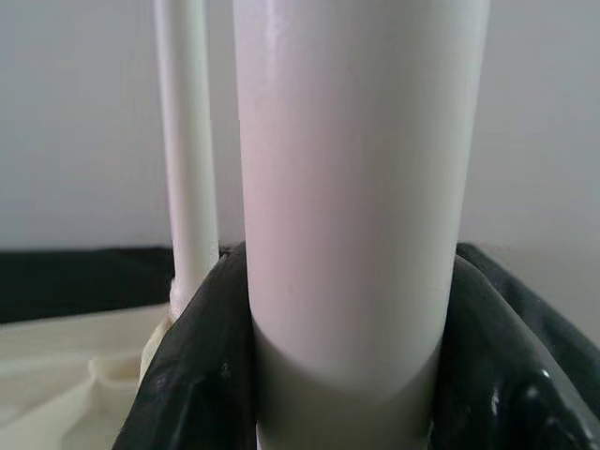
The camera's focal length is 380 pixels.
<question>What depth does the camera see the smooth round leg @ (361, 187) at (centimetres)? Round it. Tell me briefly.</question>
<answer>Relative to the camera, the smooth round leg @ (361, 187) sits at a depth of 5 cm.</answer>
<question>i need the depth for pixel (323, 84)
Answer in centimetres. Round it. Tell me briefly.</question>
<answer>The camera is separated from pixel (323, 84) by 5 cm.</answer>
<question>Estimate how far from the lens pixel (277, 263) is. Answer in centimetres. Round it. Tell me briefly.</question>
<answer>From the viewpoint of this photo, pixel (277, 263) is 6 cm away.</answer>
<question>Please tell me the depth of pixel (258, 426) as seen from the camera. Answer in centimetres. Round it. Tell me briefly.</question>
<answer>The depth of pixel (258, 426) is 7 cm.</answer>
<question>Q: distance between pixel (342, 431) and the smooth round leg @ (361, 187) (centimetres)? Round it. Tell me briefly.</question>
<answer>The segment joining pixel (342, 431) and the smooth round leg @ (361, 187) has a length of 4 cm.</answer>
